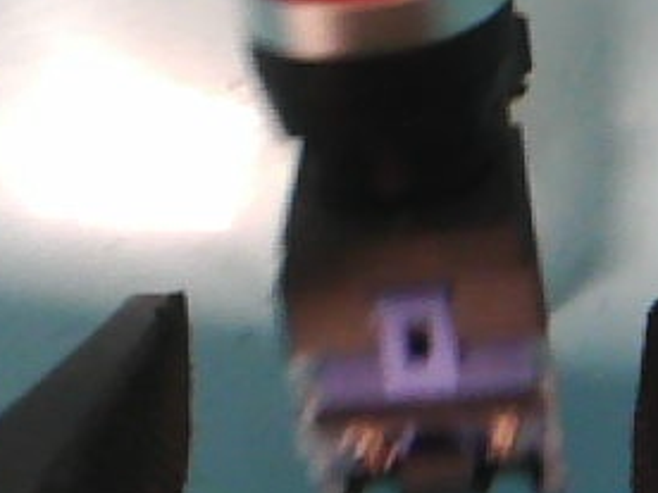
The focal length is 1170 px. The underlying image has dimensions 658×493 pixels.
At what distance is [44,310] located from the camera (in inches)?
7.10

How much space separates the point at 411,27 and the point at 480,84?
0.036ft

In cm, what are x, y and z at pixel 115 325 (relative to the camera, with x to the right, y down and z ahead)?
(-1.9, 0.7, 10.9)

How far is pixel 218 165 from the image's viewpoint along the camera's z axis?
167 mm

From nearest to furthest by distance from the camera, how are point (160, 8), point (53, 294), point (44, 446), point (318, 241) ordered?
point (44, 446) → point (318, 241) → point (160, 8) → point (53, 294)

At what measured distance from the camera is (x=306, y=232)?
0.129 meters

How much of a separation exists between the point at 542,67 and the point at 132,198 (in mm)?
61

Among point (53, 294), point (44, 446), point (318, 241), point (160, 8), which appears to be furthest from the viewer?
point (53, 294)

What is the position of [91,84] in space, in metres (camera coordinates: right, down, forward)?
(-0.033, -0.022, 0.164)

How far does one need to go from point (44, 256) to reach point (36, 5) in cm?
3.8

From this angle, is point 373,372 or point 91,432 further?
point 373,372

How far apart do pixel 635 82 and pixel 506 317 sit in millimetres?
47

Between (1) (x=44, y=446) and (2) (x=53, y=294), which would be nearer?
(1) (x=44, y=446)

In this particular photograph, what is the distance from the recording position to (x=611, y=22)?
0.152m

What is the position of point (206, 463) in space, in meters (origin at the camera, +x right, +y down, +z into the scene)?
(-0.019, 0.033, 0.189)

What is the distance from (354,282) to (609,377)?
0.063 metres

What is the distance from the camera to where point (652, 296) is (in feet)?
0.554

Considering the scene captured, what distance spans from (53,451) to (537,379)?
6.2 cm

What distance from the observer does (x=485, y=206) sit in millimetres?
124

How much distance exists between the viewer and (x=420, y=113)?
0.118m

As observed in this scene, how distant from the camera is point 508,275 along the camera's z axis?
4.89 inches

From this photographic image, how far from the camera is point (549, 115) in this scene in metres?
0.159

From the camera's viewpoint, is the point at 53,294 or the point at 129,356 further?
the point at 53,294
